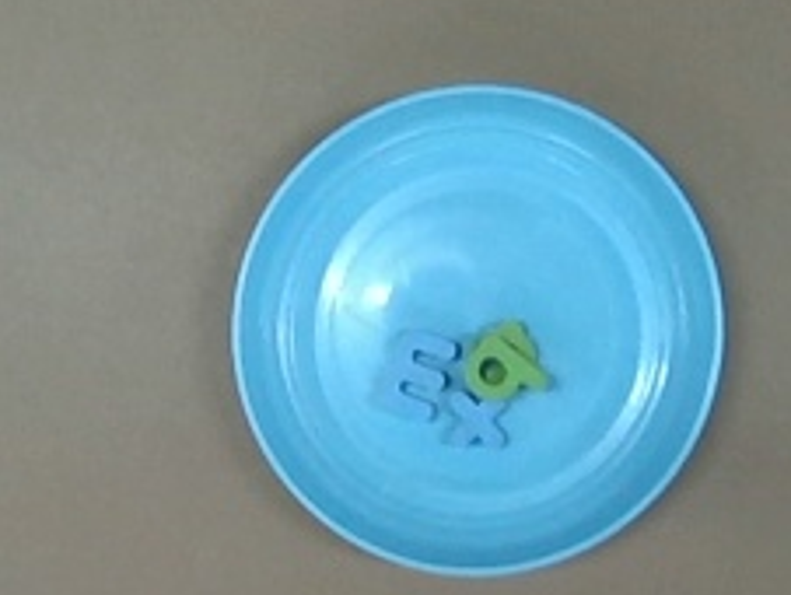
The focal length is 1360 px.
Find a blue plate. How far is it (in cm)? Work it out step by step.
Position in the image: (481, 306)
Endpoints: (261, 439), (699, 220)
Apparent span = √((699 − 261)² + (439 − 220)²) = 490 px
Physical span ≈ 19.9 cm
Depth = focal length × physical span ÷ apparent span = 1360 × 19.9 ÷ 490 = 55.2 cm
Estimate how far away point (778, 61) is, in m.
0.559
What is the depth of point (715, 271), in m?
0.544
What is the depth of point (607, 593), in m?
0.587
